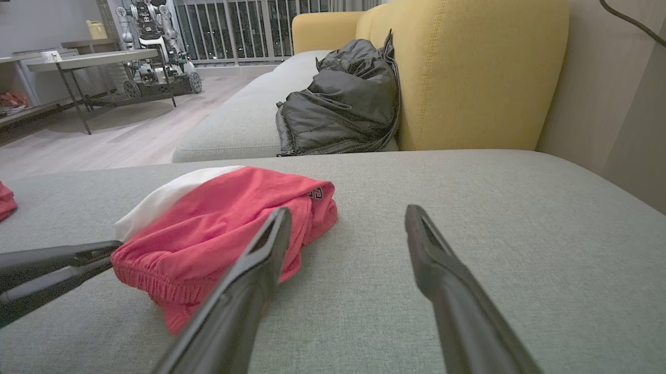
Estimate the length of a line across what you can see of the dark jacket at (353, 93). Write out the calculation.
Real span ≈ 26.9 cm
Edges: (286, 100), (398, 90)
Apparent span = √((398 - 286)² + (100 - 90)²) = 112 px
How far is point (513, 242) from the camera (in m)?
0.286
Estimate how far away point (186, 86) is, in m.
2.683
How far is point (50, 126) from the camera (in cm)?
203.1
